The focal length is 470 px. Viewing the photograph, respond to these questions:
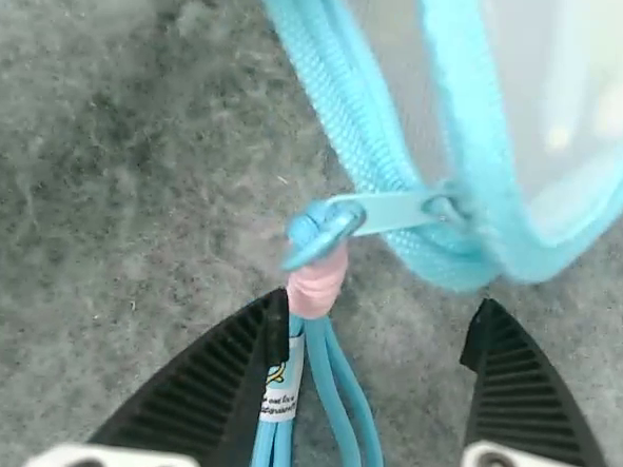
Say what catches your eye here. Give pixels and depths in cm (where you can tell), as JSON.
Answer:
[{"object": "teal cord", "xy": [326, 389]}, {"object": "pink sleeve", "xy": [318, 284], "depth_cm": 12.6}]

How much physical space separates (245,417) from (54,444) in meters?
0.08

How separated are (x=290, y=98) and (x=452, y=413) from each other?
123 mm

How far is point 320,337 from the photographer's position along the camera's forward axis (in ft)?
0.50

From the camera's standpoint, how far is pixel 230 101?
0.520ft

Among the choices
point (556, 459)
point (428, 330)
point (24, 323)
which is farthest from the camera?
point (428, 330)

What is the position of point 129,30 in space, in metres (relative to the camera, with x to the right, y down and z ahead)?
(-0.058, -0.065, 0.154)

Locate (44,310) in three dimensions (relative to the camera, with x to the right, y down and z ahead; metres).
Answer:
(-0.079, 0.023, 0.146)

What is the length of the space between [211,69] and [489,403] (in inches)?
5.07

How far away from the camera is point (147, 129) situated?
154mm

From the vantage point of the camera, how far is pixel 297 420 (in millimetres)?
156

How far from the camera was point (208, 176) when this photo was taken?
0.511 feet

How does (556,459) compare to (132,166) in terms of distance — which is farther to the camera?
(132,166)

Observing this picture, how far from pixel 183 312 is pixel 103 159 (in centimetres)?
5.4

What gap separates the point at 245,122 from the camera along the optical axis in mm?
159

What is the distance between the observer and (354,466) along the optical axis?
0.16 metres

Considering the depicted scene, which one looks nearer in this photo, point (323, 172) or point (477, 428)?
point (477, 428)

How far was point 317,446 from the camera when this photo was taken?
15.6 cm
